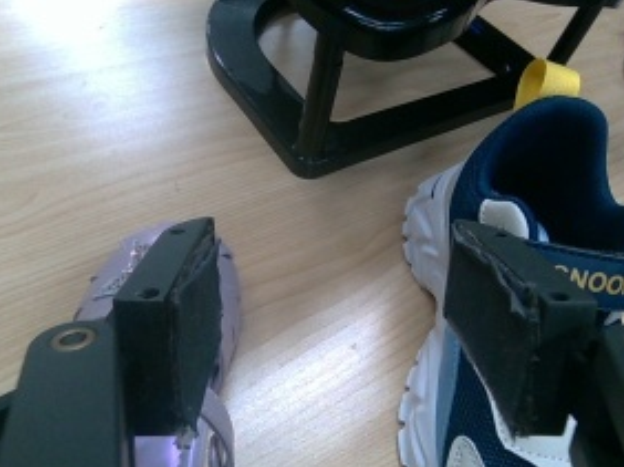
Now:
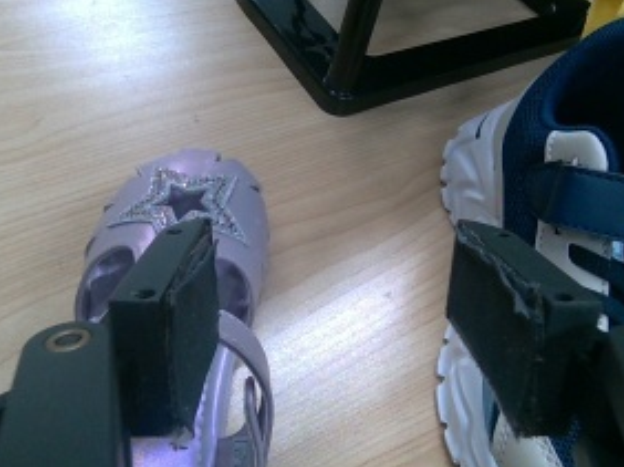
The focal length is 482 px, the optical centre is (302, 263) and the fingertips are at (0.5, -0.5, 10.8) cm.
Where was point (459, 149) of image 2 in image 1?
[417, 207]
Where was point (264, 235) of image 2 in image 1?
[235, 299]
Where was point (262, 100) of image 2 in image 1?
[237, 167]
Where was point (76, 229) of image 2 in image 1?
[66, 296]
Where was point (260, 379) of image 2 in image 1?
[221, 438]
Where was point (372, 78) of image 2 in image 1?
[338, 142]
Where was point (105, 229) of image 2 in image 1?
[90, 300]
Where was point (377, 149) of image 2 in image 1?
[343, 208]
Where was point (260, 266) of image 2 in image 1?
[231, 329]
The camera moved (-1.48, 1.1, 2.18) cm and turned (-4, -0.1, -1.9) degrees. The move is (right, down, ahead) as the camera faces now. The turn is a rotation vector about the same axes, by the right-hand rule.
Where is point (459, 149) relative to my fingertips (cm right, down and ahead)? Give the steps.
In image 1: (417, 207)
Lens distortion: small
Without the rotation = (417, 207) rotated by (4, 0.1, 1.9) degrees = (421, 176)
Parallax in x = 421 - 459 = -38 px
Pixels from centre = 421 - 302 = 119 px
Depth = (focal length × move right - pixels from centre × move ahead) / parallax = (482 × (-1.48) - 119 × 2.18) / (-38) = (-713.36 - 259.42) / (-38) = -972.78 / (-38) = 25.6 cm
Right of the camera = (x - centre x) × depth / focal length = (459 - 302) × 25.6 / 482 = 8.3 cm
Down from the camera = (y - centre y) × depth / focal length = (149 - 263) × 25.6 / 482 = -6.1 cm
From the fingertips = (right, down, depth) - fingertips = (8.3, -6.1, 25.6) - (0.5, -0.5, 10.8) = (7.8, -5.6, 14.8) cm
Between the fingers? no
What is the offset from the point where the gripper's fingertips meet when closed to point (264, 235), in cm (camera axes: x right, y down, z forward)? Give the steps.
In image 1: (235, 299)
Lens distortion: small
Without the rotation = (235, 299) rotated by (4, 0.1, 1.9) degrees = (235, 263)
Parallax in x = 235 - 264 = -29 px
Pixels from centre = 235 - 302 = -67 px
Depth = (focal length × move right - pixels from centre × move ahead) / parallax = (482 × (-1.48) - (-67) × 2.18) / (-29) = (-713.36 - (-146.06)) / (-29) = -567.3 / (-29) = 19.6 cm
Right of the camera = (x - centre x) × depth / focal length = (264 - 302) × 19.6 / 482 = -1.5 cm
Down from the camera = (y - centre y) × depth / focal length = (235 - 263) × 19.6 / 482 = -1.1 cm
From the fingertips = (right, down, depth) - fingertips = (-1.5, -1.1, 19.6) - (0.5, -0.5, 10.8) = (-2.0, -0.6, 8.8) cm
Between the fingers? no
